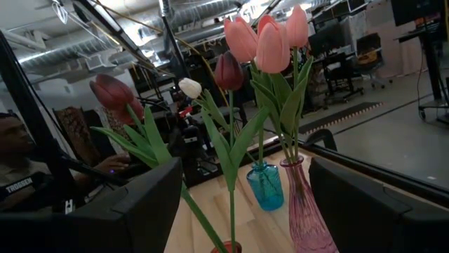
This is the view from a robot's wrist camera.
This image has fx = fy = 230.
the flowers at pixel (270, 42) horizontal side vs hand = right
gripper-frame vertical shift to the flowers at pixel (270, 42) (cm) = up by 5.5
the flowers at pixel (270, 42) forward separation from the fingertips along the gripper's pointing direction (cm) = 16.2
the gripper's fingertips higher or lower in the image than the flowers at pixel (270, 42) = lower
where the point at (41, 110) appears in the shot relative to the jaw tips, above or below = above
